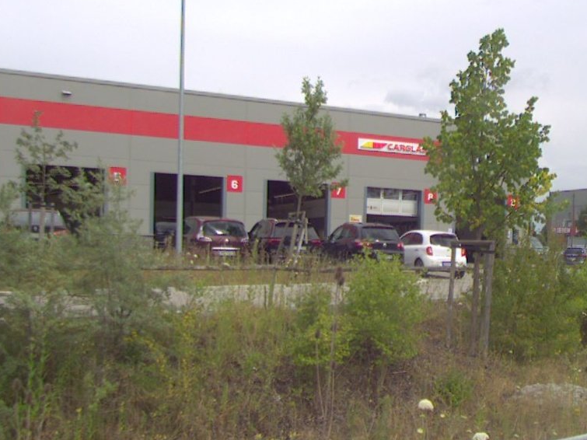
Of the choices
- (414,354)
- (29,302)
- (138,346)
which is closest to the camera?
(29,302)

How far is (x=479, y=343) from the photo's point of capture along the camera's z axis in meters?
12.5

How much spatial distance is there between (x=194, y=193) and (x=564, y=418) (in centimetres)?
3345

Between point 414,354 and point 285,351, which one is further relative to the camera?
point 414,354

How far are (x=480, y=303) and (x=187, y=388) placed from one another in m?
5.51

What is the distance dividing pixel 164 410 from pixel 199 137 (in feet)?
84.8

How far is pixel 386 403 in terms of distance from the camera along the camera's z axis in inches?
410

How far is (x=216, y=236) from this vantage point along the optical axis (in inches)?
870

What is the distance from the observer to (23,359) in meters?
9.24

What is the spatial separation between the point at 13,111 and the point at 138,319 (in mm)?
25507

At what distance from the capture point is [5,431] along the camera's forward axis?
8655 millimetres

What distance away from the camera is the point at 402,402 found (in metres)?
10.9

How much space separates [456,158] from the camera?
1225cm

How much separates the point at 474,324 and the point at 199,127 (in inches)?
942

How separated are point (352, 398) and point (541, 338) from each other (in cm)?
411

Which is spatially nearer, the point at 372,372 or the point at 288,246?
the point at 372,372

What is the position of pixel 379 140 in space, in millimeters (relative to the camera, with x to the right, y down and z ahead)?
(4211, -3668, 37433)

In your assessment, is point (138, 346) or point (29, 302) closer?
point (29, 302)

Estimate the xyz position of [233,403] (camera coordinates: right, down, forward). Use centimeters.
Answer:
(-73, 220, 957)

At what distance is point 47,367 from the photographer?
31.9ft

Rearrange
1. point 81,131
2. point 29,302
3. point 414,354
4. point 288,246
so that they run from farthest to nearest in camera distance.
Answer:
point 81,131, point 288,246, point 414,354, point 29,302

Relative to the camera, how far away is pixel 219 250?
20057mm

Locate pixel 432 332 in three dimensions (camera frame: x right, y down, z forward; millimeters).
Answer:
(2430, 1869, 13150)
